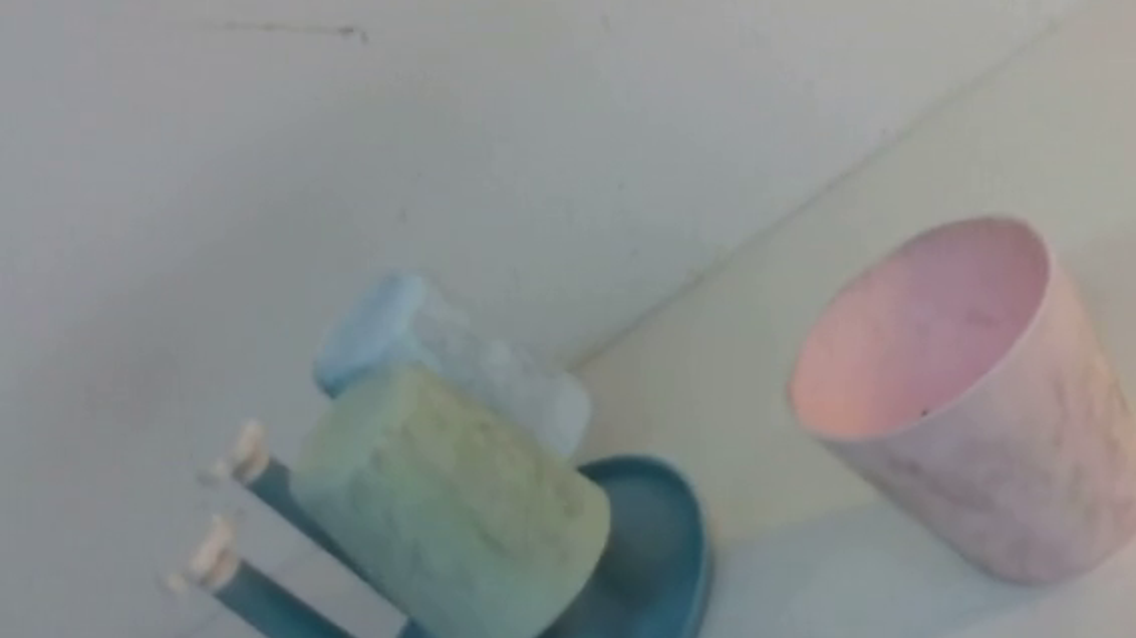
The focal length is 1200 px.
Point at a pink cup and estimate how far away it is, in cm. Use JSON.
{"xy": [970, 315], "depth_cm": 37.2}
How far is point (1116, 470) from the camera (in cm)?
33.5
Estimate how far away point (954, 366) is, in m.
0.381
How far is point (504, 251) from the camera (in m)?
0.623
